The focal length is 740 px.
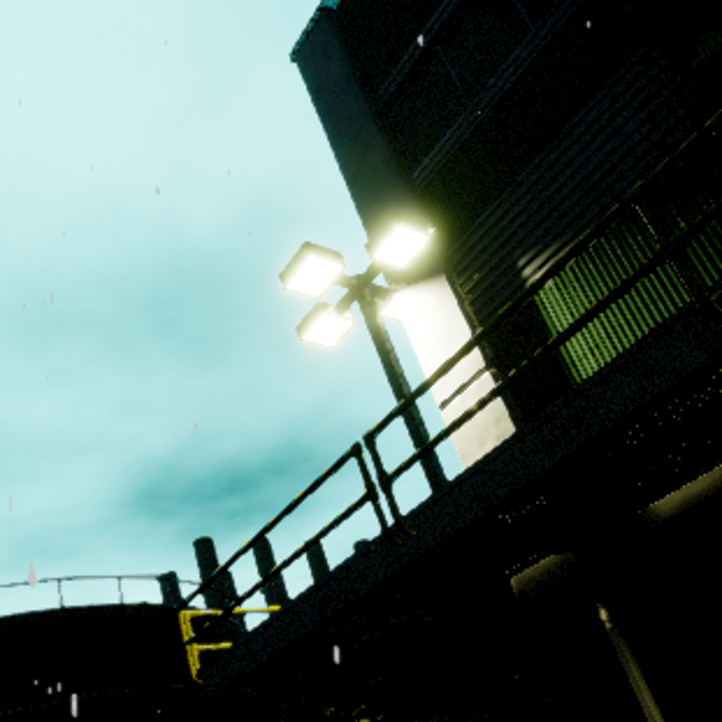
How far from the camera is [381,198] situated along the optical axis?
11.8 m

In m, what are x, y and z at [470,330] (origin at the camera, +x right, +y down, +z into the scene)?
(1.40, -0.33, 9.99)

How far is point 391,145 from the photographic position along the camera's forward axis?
11927mm

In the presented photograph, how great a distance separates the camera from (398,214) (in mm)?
10552

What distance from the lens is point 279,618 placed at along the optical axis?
7508 mm

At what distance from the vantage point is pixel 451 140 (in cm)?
1119

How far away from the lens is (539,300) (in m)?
9.52

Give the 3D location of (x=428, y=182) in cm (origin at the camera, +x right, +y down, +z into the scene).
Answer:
(94, -245, 1139)

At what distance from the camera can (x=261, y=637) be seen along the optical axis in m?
7.70

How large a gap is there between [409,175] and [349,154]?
1.36 meters

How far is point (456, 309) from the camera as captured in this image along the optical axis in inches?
403

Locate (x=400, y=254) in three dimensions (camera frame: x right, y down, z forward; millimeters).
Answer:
(530, -1409, 10923)

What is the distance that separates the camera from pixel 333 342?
39.5 ft
